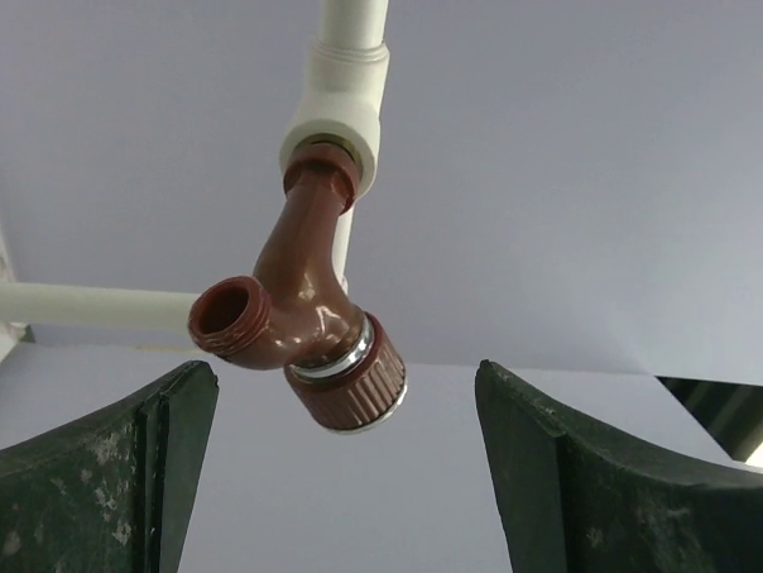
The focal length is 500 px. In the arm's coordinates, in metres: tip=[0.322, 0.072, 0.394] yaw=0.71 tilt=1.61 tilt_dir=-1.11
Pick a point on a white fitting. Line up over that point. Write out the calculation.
White fitting: pixel (349, 56)
Going straight down, the gripper lands at: (343, 372)
Error right in the image ~ 0.025 m
Error up in the image ~ -0.107 m, after correcting for the viewing angle (in raw pixels, the point is above the landing spot)
Image right, in the arm's axes = (cos(yaw), sin(yaw)) = (cos(0.71), sin(0.71)) = (0.758, 0.652)
Image up, in the arm's axes = (-sin(yaw), cos(yaw)) = (-0.652, 0.758)
Move = error right * image right + error up * image up = 0.025 * (0.758, 0.652) + (-0.107) * (-0.652, 0.758) = (0.089, -0.065) m
Goal = tip + move = (0.322, 0.072) + (0.089, -0.065) = (0.411, 0.007) m
Length of the move = sqrt(0.089**2 + (-0.065)**2) = 0.110 m
Lined up before the move (within 0.02 m)? 0.110 >= 0.02, so no
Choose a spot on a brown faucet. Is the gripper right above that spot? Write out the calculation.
Brown faucet: pixel (287, 316)
Going straight down, the gripper lands at: (343, 372)
Error right in the image ~ 0.026 m, after correcting for the viewing angle (in raw pixels, the point is left of the landing spot)
Error up in the image ~ -0.005 m, after correcting for the viewing angle (in raw pixels, the point is above the landing spot)
Image right, in the arm's axes = (cos(yaw), sin(yaw)) = (cos(0.71), sin(0.71)) = (0.758, 0.652)
Image up, in the arm's axes = (-sin(yaw), cos(yaw)) = (-0.652, 0.758)
Move = error right * image right + error up * image up = 0.026 * (0.758, 0.652) + (-0.005) * (-0.652, 0.758) = (0.023, 0.013) m
Goal = tip + move = (0.322, 0.072) + (0.023, 0.013) = (0.345, 0.085) m
Length of the move = sqrt(0.023**2 + 0.013**2) = 0.026 m
Lined up (within 0.02 m)? 0.026 >= 0.02, so no
